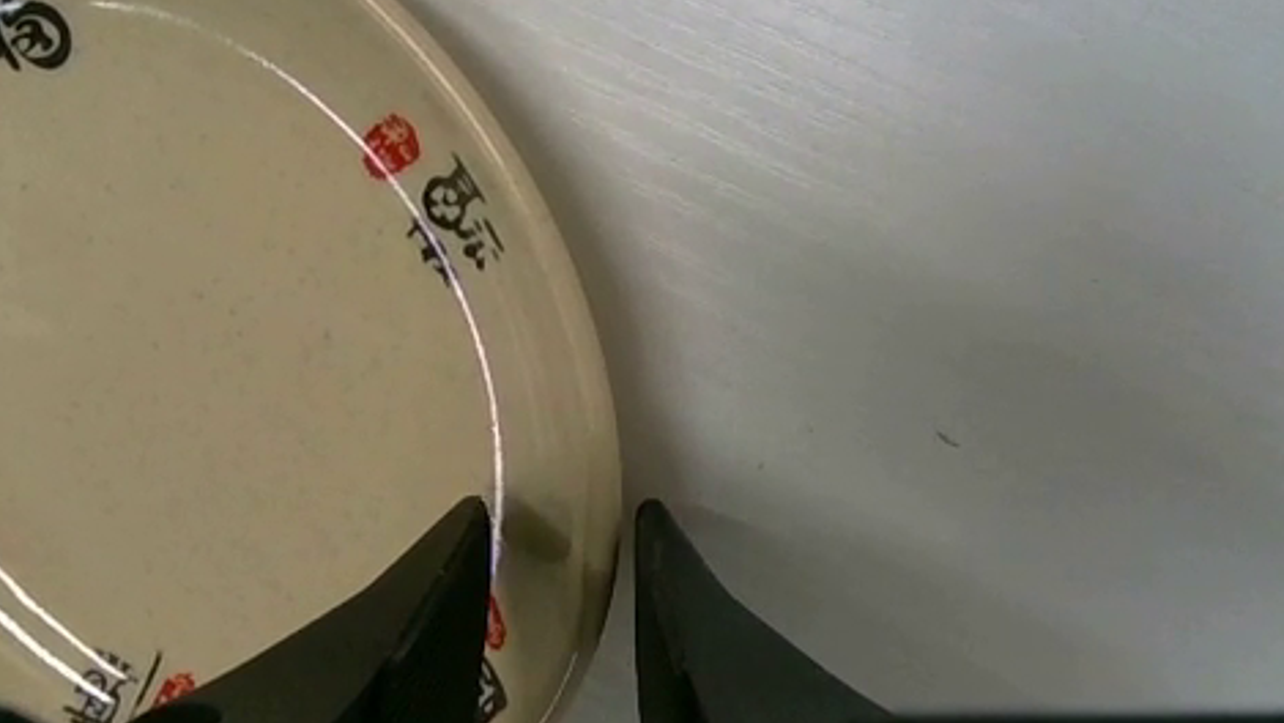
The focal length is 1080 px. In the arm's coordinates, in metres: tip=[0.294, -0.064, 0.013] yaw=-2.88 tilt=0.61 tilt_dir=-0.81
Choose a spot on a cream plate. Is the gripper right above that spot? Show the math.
Cream plate: pixel (157, 280)
Spot straight below the gripper: (560, 524)
Offset right in the image: about -0.065 m
Offset up in the image: about 0.029 m
Image right, in the arm's axes = (cos(yaw), sin(yaw)) = (cos(-2.88), sin(-2.88)) = (-0.966, -0.259)
Image up, in the arm's axes = (-sin(yaw), cos(yaw)) = (0.259, -0.966)
Move = offset right * image right + offset up * image up = -0.065 * (-0.966, -0.259) + 0.029 * (0.259, -0.966) = (0.070, -0.011) m
New position = tip + move = (0.294, -0.064) + (0.070, -0.011) = (0.364, -0.075) m
Distance to move = sqrt(0.070^2 + (-0.011)^2) = 0.071 m
Lined up (within 0.02 m)? 0.071 >= 0.02, so no
